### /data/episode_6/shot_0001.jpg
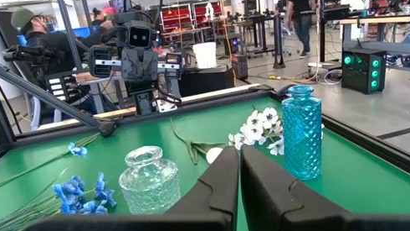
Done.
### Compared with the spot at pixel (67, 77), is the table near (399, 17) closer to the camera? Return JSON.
{"result": false}

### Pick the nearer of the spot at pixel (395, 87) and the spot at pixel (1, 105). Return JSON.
{"result": "spot at pixel (1, 105)"}

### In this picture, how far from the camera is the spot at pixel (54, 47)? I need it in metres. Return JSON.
{"result_m": 2.03}

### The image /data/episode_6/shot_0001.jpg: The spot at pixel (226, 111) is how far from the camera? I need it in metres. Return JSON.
{"result_m": 0.73}

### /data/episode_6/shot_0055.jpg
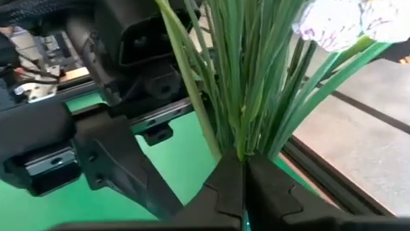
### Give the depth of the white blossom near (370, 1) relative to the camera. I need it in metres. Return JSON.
{"result_m": 0.09}

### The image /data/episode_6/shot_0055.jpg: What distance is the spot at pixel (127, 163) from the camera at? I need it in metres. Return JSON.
{"result_m": 0.15}

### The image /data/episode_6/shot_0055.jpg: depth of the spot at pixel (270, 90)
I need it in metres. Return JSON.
{"result_m": 0.10}

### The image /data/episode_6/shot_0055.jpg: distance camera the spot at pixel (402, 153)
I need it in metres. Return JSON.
{"result_m": 1.42}

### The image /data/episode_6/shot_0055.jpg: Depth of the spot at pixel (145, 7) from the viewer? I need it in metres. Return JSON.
{"result_m": 0.14}

